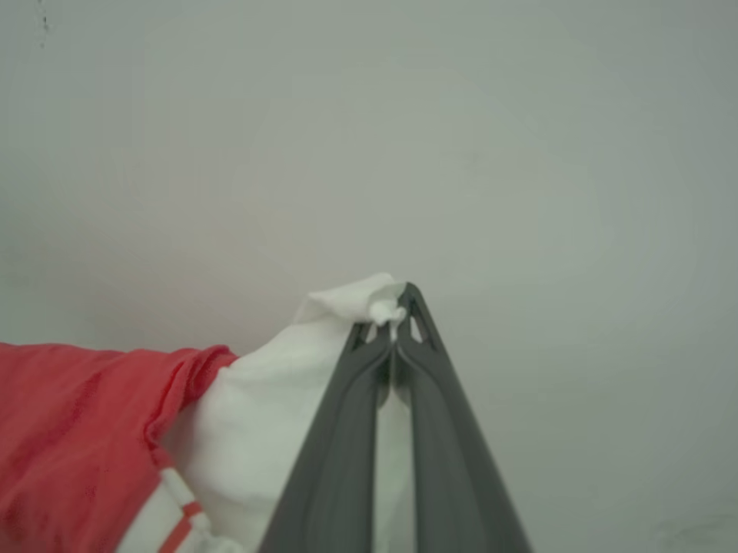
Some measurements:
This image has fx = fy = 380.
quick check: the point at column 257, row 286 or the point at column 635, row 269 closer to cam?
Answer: Between the point at column 257, row 286 and the point at column 635, row 269, the one closer to the camera is the point at column 635, row 269.
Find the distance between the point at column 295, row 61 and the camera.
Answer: The depth of the point at column 295, row 61 is 26.7 centimeters.
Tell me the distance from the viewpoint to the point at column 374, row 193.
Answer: The depth of the point at column 374, row 193 is 29.0 centimeters.
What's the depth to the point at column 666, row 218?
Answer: The distance between the lens and the point at column 666, row 218 is 26.0 centimeters.
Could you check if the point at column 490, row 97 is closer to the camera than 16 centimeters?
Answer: no
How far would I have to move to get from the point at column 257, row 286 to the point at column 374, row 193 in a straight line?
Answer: Measured point to point, the point at column 257, row 286 and the point at column 374, row 193 are 13.4 centimeters apart.
